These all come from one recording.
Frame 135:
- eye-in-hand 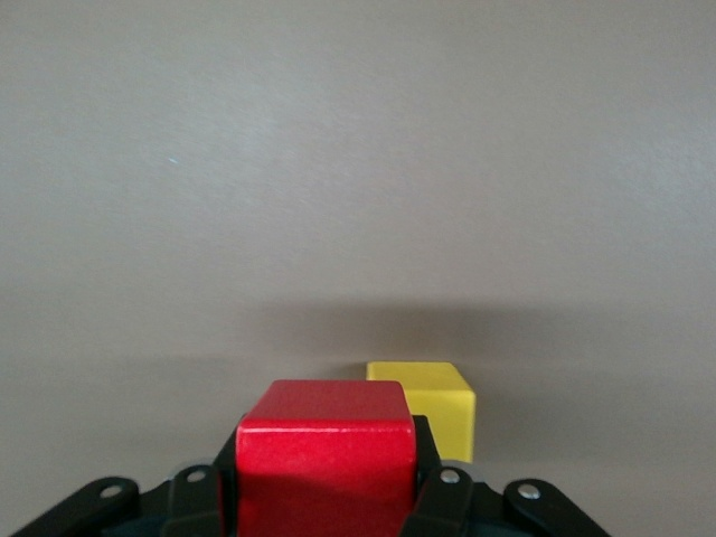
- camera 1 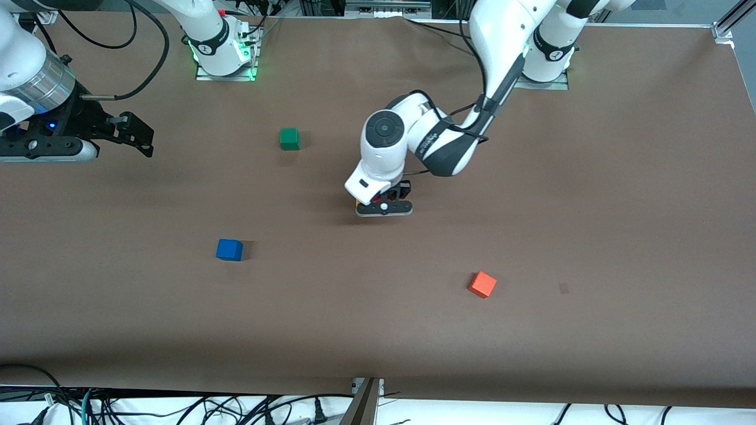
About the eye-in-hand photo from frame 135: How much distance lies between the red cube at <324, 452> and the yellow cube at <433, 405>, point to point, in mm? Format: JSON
{"value_mm": 101}
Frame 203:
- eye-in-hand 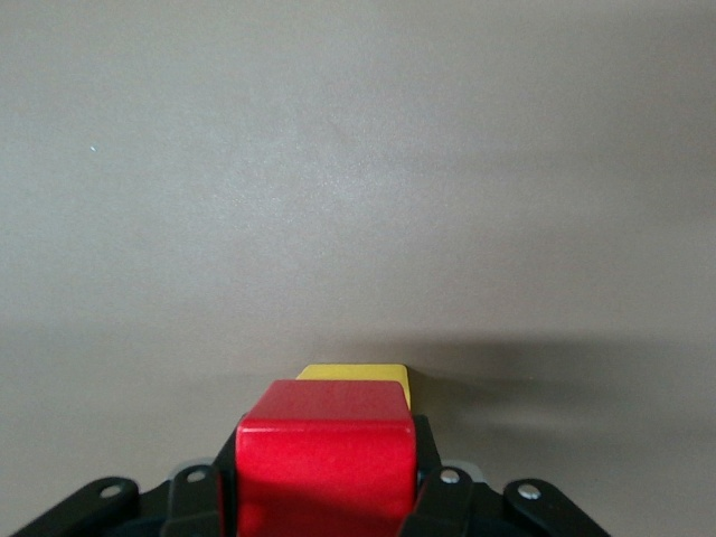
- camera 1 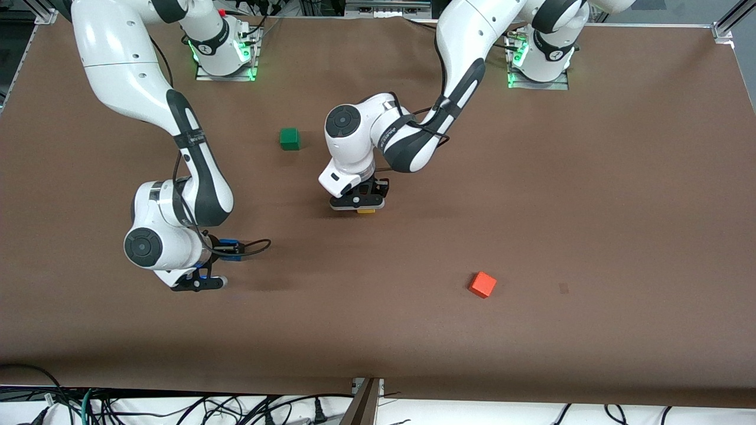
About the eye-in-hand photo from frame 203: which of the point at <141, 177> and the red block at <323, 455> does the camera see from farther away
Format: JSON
{"value": "point at <141, 177>"}
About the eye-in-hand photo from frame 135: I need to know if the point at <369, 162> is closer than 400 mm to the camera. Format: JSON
{"value": true}
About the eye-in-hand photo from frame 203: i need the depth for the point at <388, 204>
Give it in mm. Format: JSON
{"value_mm": 213}
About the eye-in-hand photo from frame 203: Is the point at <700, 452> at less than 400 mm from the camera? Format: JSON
{"value": true}
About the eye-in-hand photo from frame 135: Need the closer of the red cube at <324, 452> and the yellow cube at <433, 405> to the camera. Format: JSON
{"value": "red cube"}
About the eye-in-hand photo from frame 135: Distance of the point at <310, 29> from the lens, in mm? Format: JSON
{"value_mm": 234}
